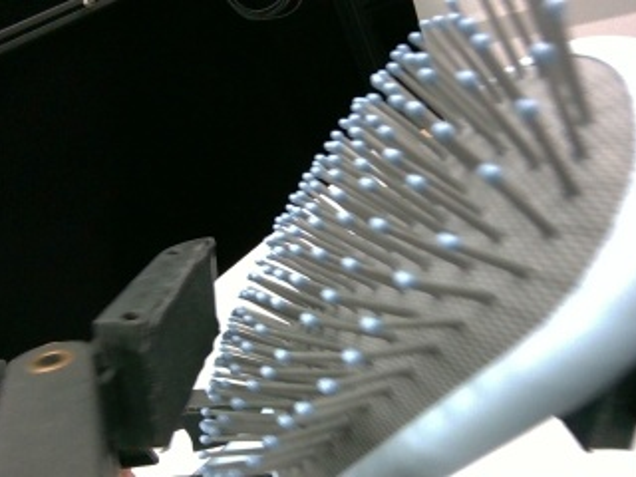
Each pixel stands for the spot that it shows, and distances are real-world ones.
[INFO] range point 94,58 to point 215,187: 474 mm.
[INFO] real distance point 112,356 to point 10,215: 1198 mm.
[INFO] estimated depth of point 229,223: 1415 mm.
